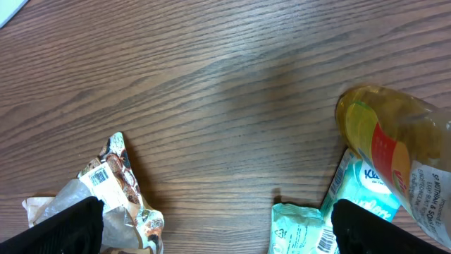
How far is the white printed label located at (430, 190) from where the picture was taken? -> Roughly 9.0 cm
How far sideways must you move the gripper to be aligned with the bottle? -> Right by 9.4 cm
How far across, left or right, is the white printed label located at (430, 190) from the jaws? -> Right by 8.2 cm
how far the barcode located at (97, 178) from gripper fingers -> Roughly 19.2 cm
Along the approach direction, how far is the bottle past the fingertips? -> Roughly 4.2 cm
